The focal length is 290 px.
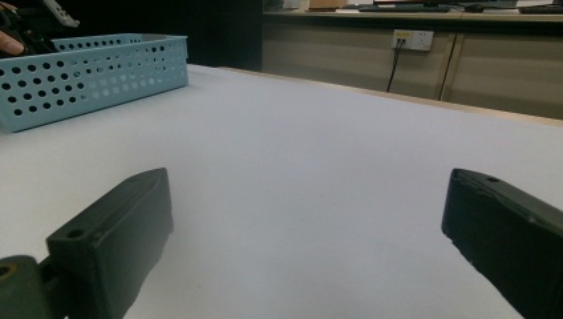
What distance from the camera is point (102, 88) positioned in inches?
16.09

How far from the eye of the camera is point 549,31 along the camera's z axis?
1085mm

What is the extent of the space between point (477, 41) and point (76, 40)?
1416mm

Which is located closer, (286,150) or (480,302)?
(480,302)

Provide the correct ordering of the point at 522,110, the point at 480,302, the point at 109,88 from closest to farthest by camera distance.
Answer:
1. the point at 480,302
2. the point at 109,88
3. the point at 522,110

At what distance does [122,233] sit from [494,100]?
62.04 inches

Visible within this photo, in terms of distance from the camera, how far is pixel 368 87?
1.525 m

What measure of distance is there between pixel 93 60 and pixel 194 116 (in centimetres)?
15.8

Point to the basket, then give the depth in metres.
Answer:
(100, 73), 0.400 metres

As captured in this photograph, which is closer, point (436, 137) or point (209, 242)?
point (209, 242)

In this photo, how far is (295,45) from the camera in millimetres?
1650

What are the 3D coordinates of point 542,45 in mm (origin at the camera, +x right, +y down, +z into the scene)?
(1009, -437, 1109)

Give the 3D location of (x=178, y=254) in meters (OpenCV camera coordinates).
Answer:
(-0.064, 0.060, 0.180)

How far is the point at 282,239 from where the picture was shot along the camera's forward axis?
190 mm

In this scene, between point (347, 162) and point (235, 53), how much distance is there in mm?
1242

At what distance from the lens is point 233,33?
52.19 inches

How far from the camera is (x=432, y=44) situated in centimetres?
129.7

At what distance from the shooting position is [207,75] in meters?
0.597
